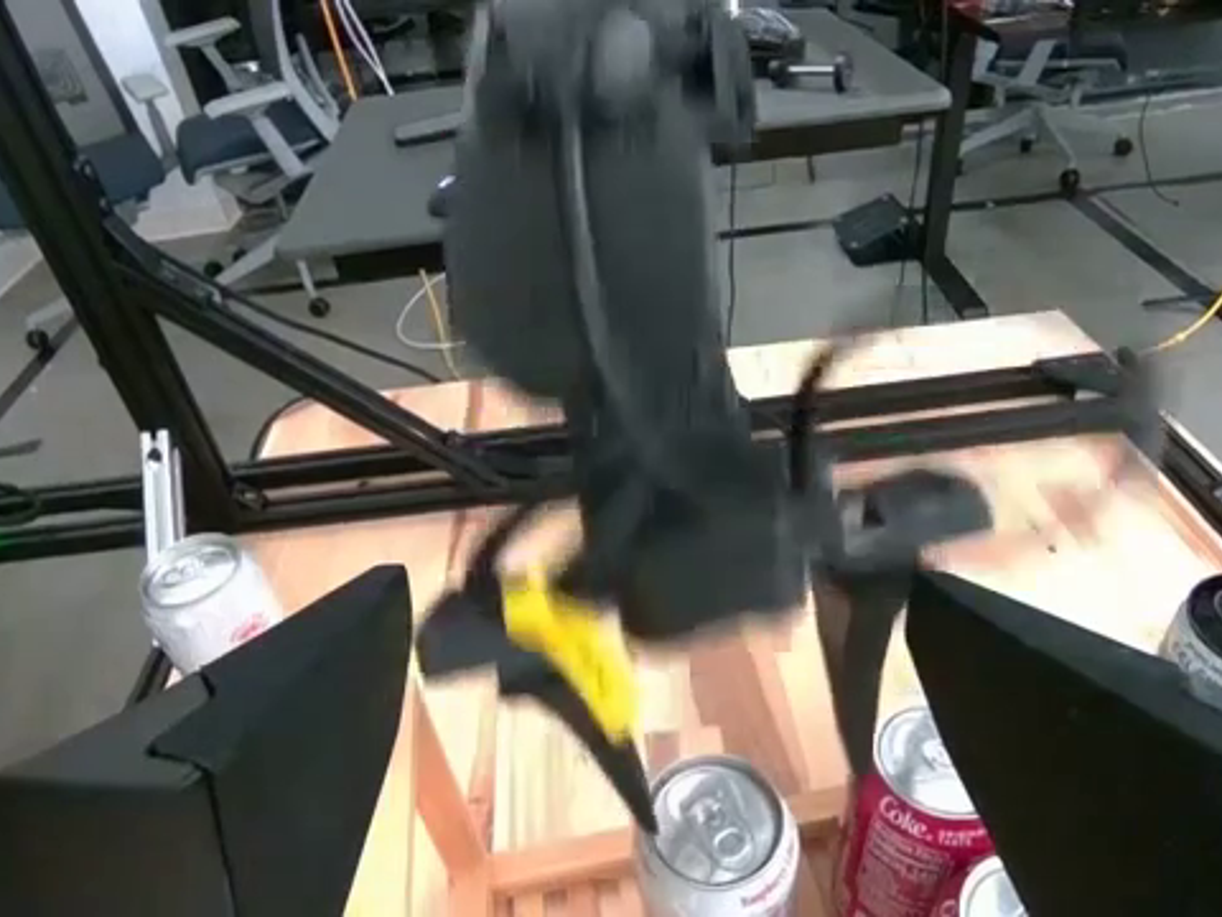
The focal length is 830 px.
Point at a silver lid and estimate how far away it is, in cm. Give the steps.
Position in the image: (912, 760)
Endpoints: (893, 717), (937, 815)
Size in the image = sqrt((937 - 893)^2 + (815 - 717)^2) = 107 px
Physical size ≈ 3.9 cm
Distance from the camera = focal length * physical size / size in the image = 830 * 3.9 / 107 = 30.3 cm
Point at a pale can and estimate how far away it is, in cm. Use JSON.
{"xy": [212, 607], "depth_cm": 43.9}
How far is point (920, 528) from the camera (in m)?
0.250
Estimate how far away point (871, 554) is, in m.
0.250
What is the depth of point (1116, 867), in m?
0.071
